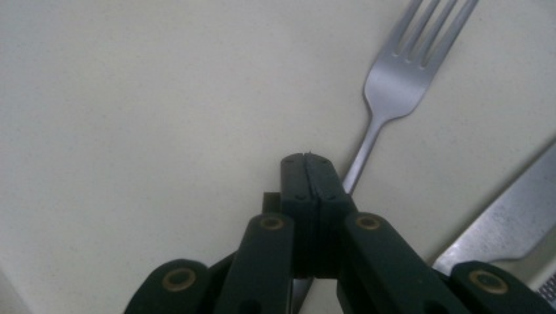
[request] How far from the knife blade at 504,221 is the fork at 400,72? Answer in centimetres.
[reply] 7.0 cm
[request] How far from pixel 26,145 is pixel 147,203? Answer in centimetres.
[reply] 6.0 cm
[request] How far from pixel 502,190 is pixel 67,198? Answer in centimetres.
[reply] 17.7 cm
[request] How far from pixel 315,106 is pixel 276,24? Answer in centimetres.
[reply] 4.1 cm
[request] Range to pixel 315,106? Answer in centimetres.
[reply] 11.9 cm
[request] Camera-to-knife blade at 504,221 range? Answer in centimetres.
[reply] 10.7 cm
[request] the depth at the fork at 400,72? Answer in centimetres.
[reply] 11.8 cm
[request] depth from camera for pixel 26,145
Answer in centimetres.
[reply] 12.2 cm
